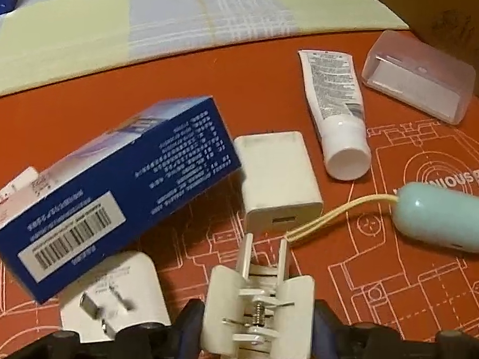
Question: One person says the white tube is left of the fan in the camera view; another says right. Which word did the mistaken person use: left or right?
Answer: right

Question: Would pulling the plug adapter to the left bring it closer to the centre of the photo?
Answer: no

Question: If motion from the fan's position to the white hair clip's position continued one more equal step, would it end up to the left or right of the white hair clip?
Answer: left

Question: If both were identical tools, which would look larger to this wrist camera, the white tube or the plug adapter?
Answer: the plug adapter

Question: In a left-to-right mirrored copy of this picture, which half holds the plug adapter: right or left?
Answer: right

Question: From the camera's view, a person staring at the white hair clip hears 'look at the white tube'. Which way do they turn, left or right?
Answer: right

